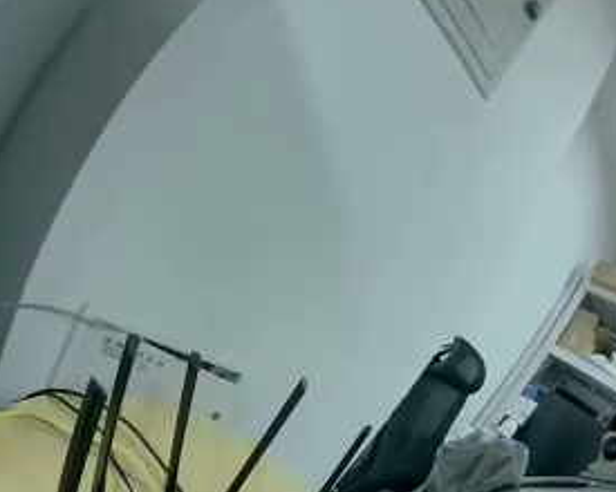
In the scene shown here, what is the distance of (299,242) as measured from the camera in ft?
2.085

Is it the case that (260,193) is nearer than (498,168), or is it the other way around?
(260,193)

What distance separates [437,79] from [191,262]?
600mm

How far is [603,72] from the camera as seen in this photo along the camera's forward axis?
0.929m

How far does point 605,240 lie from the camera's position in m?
1.891

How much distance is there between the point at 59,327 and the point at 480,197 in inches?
37.20

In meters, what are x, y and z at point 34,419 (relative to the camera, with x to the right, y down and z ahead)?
(-0.342, 0.190, 0.319)

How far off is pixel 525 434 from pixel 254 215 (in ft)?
6.117

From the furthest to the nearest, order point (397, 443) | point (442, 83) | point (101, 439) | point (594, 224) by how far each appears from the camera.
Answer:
point (594, 224), point (397, 443), point (442, 83), point (101, 439)

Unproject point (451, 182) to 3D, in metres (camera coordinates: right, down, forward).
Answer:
(0.328, -0.158, 0.760)

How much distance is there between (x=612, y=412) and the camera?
72.64 inches

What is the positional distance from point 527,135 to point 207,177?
0.834m

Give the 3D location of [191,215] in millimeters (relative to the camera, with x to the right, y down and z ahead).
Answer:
(-184, -51, 538)

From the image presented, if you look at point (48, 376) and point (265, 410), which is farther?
point (265, 410)

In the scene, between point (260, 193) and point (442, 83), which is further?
point (442, 83)

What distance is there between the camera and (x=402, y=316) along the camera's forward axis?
81.5 centimetres

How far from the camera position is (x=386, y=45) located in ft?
1.972

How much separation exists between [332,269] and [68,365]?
51.9 centimetres

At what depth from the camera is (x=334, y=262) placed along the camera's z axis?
68.2 centimetres

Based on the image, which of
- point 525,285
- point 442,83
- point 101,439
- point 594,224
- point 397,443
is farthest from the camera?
point 594,224

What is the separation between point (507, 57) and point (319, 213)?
0.619 metres

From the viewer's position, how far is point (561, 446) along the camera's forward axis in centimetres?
130.7

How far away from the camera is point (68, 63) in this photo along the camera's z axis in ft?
1.699
